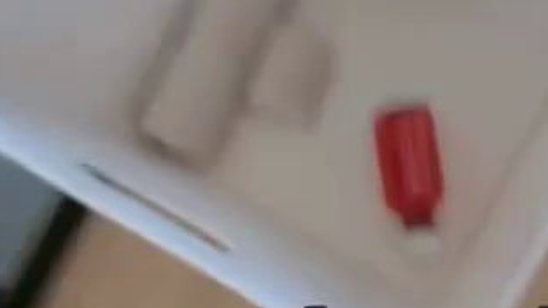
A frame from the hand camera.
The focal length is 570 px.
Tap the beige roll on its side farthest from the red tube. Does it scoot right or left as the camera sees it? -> right
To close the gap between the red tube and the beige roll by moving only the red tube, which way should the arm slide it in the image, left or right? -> left
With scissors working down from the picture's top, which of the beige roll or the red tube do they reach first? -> the beige roll
